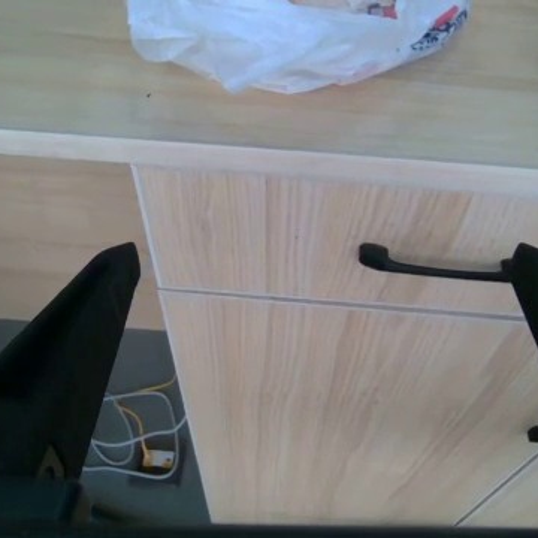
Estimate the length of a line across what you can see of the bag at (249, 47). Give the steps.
True size: about 21.0 cm
Opposite edges: (135, 47), (441, 47)
Apparent size = 441 - 135 = 306 px
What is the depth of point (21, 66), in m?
0.34
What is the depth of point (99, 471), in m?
1.08
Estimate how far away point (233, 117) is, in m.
0.31
